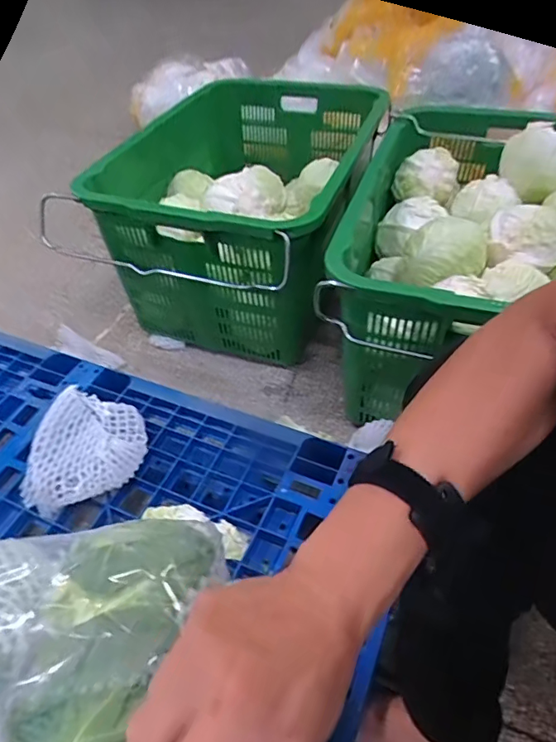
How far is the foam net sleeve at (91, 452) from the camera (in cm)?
70.5
